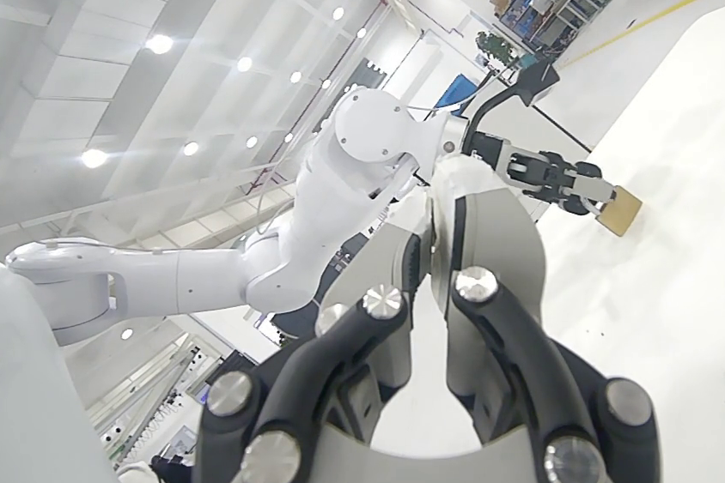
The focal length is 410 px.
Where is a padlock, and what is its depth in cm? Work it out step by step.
Position in the image: (623, 213)
Edges: (607, 229), (631, 194)
Apparent span = √((631 - 607)² + (229 - 194)²) = 42 px
Actual span ≈ 4.4 cm
Distance from the camera = focal length · actual span / apparent span = 410 · 4.4 / 42 = 43.0 cm
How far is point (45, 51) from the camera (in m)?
3.357
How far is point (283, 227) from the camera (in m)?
0.555
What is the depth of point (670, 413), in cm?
23.8
